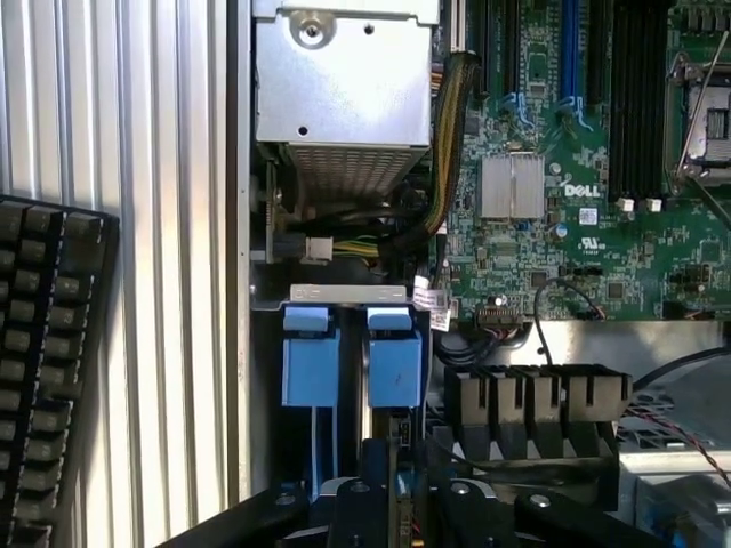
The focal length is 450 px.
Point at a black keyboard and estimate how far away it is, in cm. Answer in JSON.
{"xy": [57, 250], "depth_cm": 28.3}
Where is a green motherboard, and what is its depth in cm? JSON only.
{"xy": [648, 265], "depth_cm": 32.1}
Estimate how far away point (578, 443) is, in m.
0.242
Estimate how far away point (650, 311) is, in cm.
32.3
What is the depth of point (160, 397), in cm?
32.6
